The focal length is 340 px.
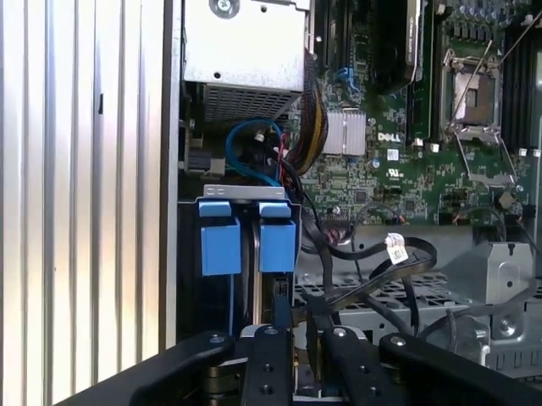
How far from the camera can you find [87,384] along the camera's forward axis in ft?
1.023

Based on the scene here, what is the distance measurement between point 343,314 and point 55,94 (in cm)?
31.3

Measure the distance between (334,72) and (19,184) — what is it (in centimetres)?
30.9

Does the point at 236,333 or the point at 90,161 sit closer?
the point at 236,333

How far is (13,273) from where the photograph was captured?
29.3 cm

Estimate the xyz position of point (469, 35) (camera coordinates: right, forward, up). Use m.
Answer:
(0.213, 0.356, 0.184)

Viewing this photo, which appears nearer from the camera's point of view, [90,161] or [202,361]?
[202,361]

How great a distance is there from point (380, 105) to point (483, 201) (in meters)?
0.166

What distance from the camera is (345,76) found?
32.5cm

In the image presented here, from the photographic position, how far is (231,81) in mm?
168

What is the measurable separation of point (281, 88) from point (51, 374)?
0.327 metres

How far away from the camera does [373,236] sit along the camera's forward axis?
361mm

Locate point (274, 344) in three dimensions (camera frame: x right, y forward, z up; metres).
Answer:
(0.001, 0.105, -0.043)

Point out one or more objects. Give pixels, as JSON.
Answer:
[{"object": "dark drive cage", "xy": [190, 280]}]

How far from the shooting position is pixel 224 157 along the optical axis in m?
0.239

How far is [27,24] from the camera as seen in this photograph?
29.0 centimetres

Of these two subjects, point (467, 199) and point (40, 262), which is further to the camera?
point (467, 199)

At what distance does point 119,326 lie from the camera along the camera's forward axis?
1.041ft
